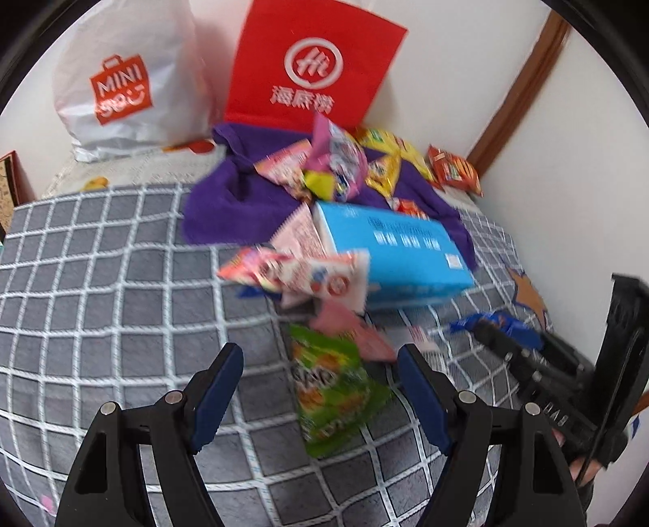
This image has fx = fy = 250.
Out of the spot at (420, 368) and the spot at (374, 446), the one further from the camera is the spot at (374, 446).
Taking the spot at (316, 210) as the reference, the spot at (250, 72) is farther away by 42 millimeters.
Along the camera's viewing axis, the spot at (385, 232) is 204 millimeters out.
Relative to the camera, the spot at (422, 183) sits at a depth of 390 millimeters.
